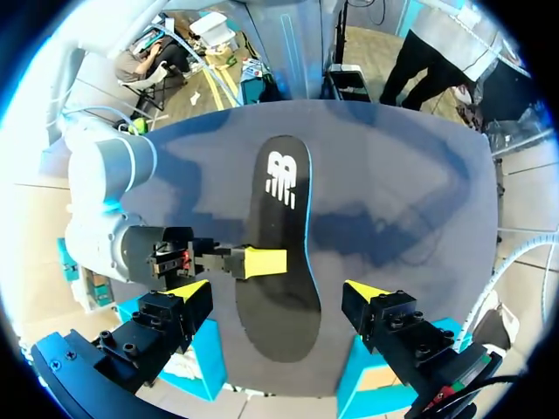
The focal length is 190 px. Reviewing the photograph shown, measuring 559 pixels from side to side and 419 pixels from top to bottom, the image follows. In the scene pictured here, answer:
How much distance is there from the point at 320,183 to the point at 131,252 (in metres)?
0.396

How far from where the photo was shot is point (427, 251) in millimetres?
368

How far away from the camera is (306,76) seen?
628 millimetres

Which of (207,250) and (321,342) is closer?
(207,250)

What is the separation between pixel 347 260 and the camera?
0.412 meters

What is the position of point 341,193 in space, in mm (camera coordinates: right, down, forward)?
(149, -49, 418)

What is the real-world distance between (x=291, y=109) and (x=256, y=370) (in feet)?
2.657

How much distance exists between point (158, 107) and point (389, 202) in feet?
7.088

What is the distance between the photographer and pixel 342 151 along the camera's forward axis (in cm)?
41.8

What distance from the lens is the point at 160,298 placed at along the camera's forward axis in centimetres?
6.6

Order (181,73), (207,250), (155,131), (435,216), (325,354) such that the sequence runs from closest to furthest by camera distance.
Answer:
1. (207,250)
2. (435,216)
3. (325,354)
4. (155,131)
5. (181,73)

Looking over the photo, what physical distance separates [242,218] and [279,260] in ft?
1.020

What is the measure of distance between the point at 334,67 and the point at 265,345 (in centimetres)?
124.1

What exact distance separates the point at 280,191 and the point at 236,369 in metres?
0.648

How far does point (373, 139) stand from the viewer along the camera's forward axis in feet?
1.320

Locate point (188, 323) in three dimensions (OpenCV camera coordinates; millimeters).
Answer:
(-44, 53, 71)

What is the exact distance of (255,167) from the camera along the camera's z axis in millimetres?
187

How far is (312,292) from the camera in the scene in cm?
16.6

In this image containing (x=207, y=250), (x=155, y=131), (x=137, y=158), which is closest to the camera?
(x=207, y=250)

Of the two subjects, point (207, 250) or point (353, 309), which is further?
point (207, 250)

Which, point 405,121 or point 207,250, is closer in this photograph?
point 207,250

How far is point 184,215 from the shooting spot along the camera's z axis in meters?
0.497

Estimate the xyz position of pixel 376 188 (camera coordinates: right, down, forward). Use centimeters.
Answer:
(24.0, -6.0, 40.1)
